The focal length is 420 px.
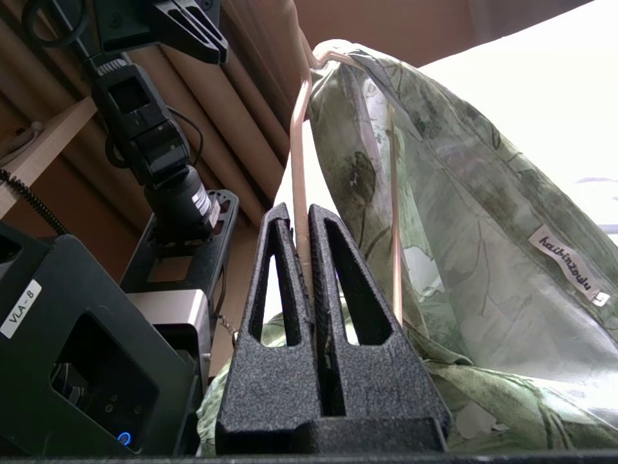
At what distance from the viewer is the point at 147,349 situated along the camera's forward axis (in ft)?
1.256

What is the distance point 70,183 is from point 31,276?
1.575 meters

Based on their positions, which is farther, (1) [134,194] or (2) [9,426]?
(1) [134,194]

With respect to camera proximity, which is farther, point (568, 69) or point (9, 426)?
point (568, 69)

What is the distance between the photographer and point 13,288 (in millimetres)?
243

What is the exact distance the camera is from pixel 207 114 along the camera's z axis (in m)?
1.443

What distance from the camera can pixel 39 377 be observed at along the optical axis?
254 millimetres

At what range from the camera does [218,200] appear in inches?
26.94

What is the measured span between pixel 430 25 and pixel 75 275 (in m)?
1.372

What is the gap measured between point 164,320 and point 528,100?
1.778 feet

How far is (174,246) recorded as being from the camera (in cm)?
62.4

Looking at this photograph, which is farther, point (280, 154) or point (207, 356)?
point (280, 154)

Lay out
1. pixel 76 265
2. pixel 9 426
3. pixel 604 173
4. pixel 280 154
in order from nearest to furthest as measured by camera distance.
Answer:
pixel 9 426
pixel 76 265
pixel 604 173
pixel 280 154

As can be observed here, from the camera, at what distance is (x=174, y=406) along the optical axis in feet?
1.373

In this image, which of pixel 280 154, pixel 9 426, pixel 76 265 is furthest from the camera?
pixel 280 154

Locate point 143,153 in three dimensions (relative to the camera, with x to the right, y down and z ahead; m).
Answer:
(-0.221, -0.105, 0.523)

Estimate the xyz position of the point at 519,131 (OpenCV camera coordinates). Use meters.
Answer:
(0.255, -0.123, 0.525)

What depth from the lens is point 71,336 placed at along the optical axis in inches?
12.68

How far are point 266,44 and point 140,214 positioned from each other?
3.065ft

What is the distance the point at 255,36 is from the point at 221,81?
0.602 ft

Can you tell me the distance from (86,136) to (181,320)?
133.8cm

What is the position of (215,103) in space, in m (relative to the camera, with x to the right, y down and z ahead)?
(-0.329, -0.448, 1.402)

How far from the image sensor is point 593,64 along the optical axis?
549 mm
